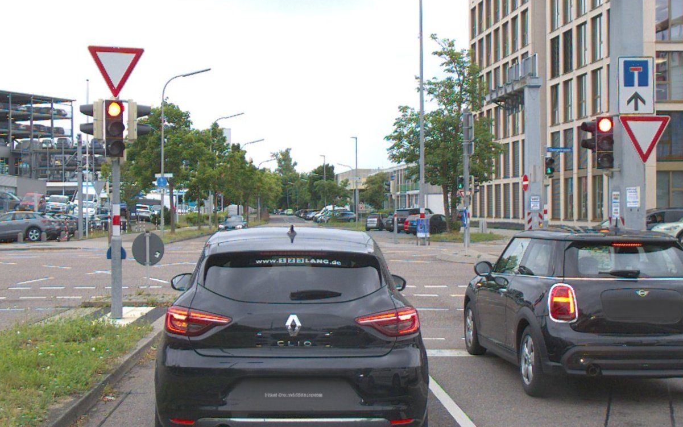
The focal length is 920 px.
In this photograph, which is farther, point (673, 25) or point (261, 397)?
point (673, 25)

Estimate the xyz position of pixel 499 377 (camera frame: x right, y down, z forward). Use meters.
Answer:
(1.53, 1.53, 9.00)

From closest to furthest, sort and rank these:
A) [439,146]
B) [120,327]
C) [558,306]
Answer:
1. [558,306]
2. [120,327]
3. [439,146]

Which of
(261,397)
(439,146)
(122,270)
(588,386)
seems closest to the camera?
(261,397)

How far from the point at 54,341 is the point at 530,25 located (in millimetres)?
73197

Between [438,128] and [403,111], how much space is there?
370cm

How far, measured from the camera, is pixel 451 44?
57466mm

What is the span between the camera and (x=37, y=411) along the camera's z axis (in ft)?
21.0

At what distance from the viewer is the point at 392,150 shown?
2365 inches

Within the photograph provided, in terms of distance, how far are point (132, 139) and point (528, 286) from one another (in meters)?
49.5

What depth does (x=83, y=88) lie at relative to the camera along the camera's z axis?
529 inches

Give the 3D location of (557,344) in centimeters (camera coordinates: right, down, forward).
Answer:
(182, 105, 785)

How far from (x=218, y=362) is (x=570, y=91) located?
6738 cm

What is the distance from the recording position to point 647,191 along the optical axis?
188 feet

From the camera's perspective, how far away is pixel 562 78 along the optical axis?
70837mm

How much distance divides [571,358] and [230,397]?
354 cm

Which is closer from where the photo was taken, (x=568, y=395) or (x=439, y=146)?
(x=568, y=395)

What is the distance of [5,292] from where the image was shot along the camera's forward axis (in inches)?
735

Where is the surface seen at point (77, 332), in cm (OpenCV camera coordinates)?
(-303, 131, 1041)

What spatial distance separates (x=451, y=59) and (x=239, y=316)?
5332 cm

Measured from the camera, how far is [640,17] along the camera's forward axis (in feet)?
190

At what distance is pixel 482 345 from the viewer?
1037 cm

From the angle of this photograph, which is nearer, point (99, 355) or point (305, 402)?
point (305, 402)
